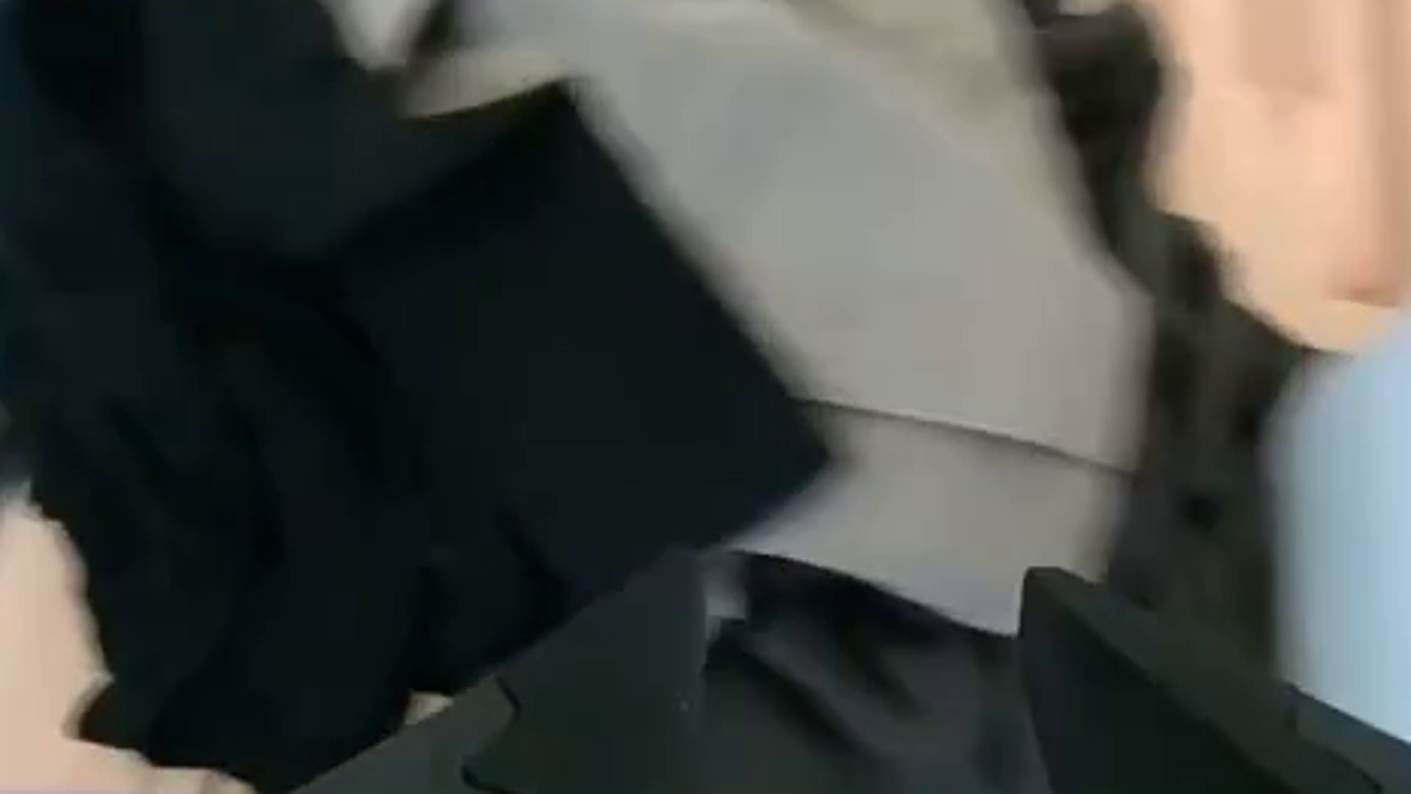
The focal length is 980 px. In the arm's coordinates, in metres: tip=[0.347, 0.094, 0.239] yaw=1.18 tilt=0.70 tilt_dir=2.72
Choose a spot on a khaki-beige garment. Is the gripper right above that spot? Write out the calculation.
Khaki-beige garment: pixel (831, 246)
Where the gripper would land: (775, 745)
Error right in the picture ≈ 0.005 m
Error up in the picture ≈ 0.085 m
Picture right, in the arm's axes = (cos(yaw), sin(yaw)) = (cos(1.18), sin(1.18)) = (0.381, 0.925)
Picture up, in the arm's axes = (-sin(yaw), cos(yaw)) = (-0.925, 0.381)
Move = error right × picture right + error up × picture up = 0.005 × (0.381, 0.925) + 0.085 × (-0.925, 0.381) = (-0.077, 0.037) m
Target = tip + move = (0.347, 0.094) + (-0.077, 0.037) = (0.270, 0.131) m
Length of the move = √((-0.077)² + 0.037²) = 0.085 m
Lined up (within 0.02 m)? 0.085 ≥ 0.02, so no
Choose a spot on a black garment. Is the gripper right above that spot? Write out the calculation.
Black garment: pixel (319, 431)
Where the gripper would land: (775, 745)
Error right in the picture ≈ -0.133 m
Error up in the picture ≈ 0.081 m
Picture right, in the arm's axes = (cos(yaw), sin(yaw)) = (cos(1.18), sin(1.18)) = (0.381, 0.925)
Picture up, in the arm's axes = (-sin(yaw), cos(yaw)) = (-0.925, 0.381)
Move = error right × picture right + error up × picture up = -0.133 × (0.381, 0.925) + 0.081 × (-0.925, 0.381) = (-0.126, -0.092) m
Target = tip + move = (0.347, 0.094) + (-0.126, -0.092) = (0.221, 0.002) m
Length of the move = √((-0.126)² + (-0.092)²) = 0.156 m
Lined up (within 0.02 m)? 0.156 ≥ 0.02, so no
